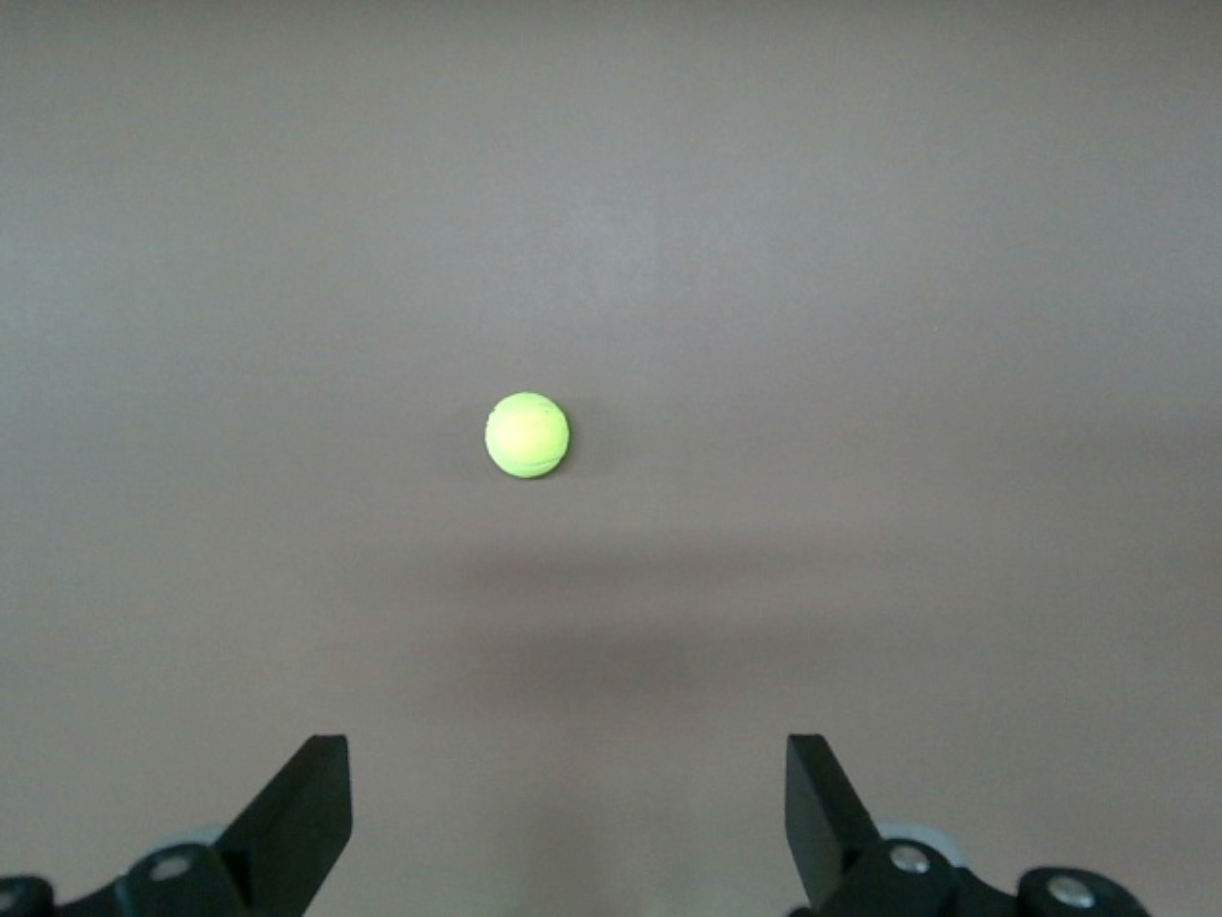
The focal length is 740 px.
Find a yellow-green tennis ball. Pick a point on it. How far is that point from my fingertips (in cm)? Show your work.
Where the fingertips would meet: at (570, 746), depth ≈ 16.4 cm
Yellow-green tennis ball: at (527, 428), depth ≈ 57.3 cm
Ahead = object depth − fingertip depth = 57.3 − 16.4 = 40.9 cm
Right of the fingertips ≈ -5.8 cm
Down from the fingertips ≈ -9.2 cm
Total distance = √(ahead² + right² + down²) = √(40.9² + (-5.8)² + (-9.2)²) = 42.3 cm
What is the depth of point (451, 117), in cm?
58.9
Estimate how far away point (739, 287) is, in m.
0.599
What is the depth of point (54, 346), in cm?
62.7
